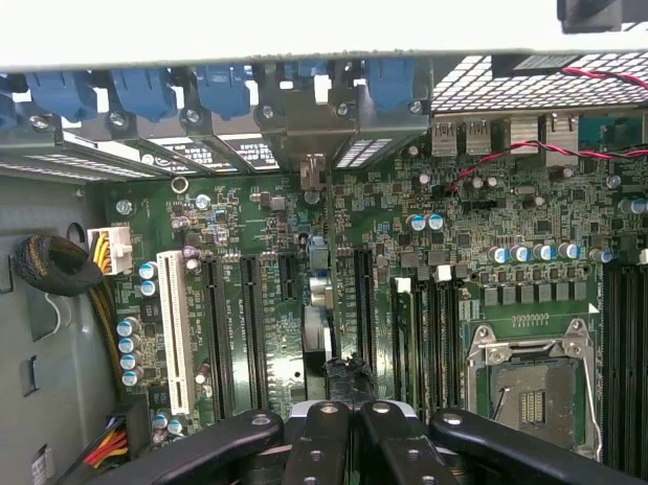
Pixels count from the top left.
deeper of the point at (240, 466) and the point at (630, 166) = point at (630, 166)
the point at (314, 118) depth estimate (m) = 0.115
farther from viewpoint the point at (539, 100) vs the point at (266, 332) = point at (266, 332)
sensor-to-point at (564, 55) distance (m) = 0.079
the point at (314, 118) distance from the point at (240, 466) (m) = 0.090
